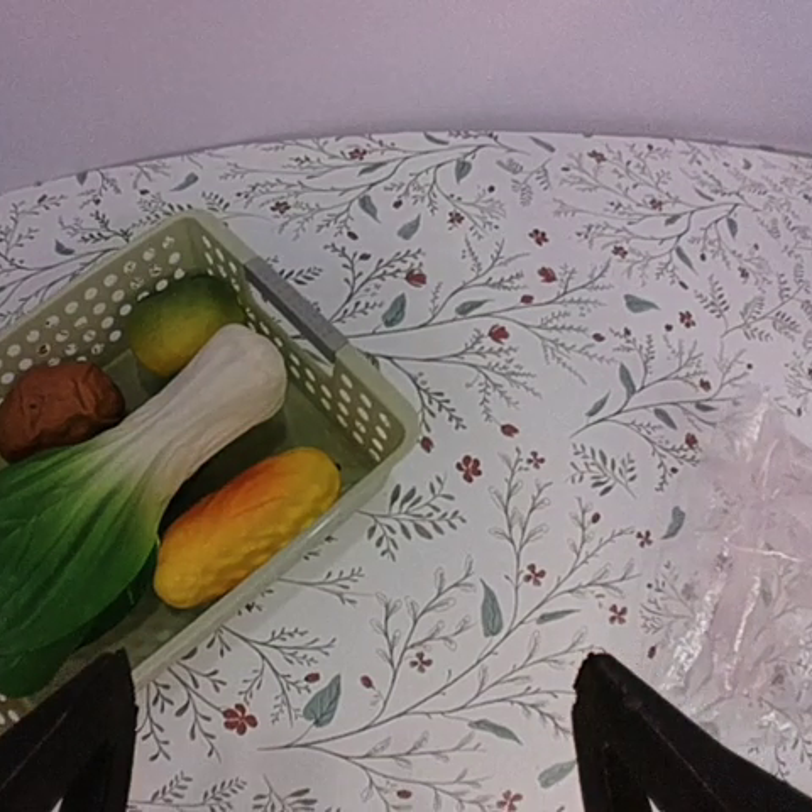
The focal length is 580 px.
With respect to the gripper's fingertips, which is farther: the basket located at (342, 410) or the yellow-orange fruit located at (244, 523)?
The basket.
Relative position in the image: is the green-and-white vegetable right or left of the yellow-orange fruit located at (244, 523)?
Left.
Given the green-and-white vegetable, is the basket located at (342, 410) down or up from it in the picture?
Up.
